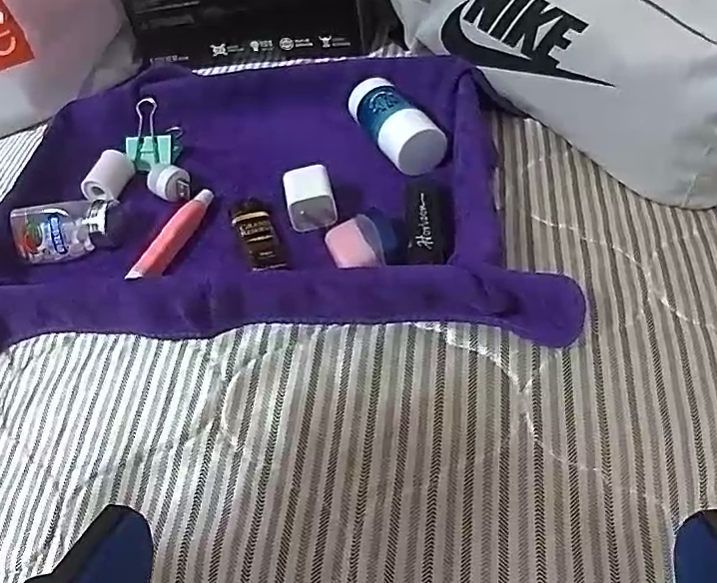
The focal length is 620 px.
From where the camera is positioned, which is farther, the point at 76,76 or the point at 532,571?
the point at 76,76

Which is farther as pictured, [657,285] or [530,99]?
[530,99]

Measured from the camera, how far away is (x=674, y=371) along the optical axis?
0.283 meters

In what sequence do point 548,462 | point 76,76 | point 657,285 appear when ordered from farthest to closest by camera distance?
point 76,76, point 657,285, point 548,462

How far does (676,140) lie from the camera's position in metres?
0.311

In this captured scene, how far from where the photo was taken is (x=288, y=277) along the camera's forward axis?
0.307 meters

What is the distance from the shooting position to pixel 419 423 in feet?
0.946

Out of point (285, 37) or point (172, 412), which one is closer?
point (172, 412)

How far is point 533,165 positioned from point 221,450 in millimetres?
266

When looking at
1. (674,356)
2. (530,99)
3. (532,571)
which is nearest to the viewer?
(532,571)

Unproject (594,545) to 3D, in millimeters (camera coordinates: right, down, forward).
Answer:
(102, 110, 236)

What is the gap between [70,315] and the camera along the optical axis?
341mm

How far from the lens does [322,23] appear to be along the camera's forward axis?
0.487 meters

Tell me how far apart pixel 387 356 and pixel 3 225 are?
0.291 metres

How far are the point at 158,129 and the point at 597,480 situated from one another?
40.4 cm

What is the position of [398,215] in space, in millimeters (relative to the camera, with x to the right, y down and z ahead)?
(24, -46, 369)

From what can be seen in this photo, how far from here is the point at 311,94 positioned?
443 millimetres

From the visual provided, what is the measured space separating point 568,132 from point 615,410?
19.4 cm

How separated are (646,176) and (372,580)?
0.927 feet

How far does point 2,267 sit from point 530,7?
0.387m

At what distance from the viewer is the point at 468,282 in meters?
0.292

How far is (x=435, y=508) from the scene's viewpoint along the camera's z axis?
0.853 feet

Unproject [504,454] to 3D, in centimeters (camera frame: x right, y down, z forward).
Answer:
(6.7, 7.5, 27.2)
